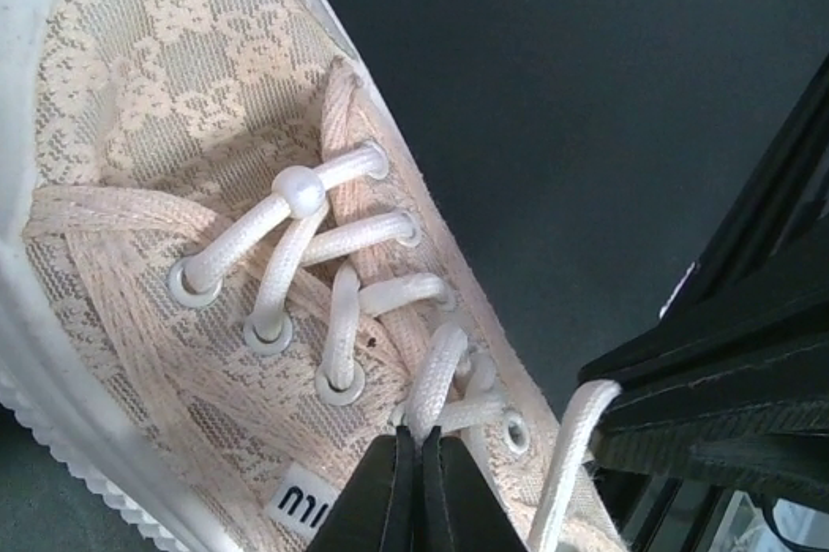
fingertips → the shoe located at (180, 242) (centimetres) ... 6
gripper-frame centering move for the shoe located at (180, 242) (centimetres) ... left 4, then up 3
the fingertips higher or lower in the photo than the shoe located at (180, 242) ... lower
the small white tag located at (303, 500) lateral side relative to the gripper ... left
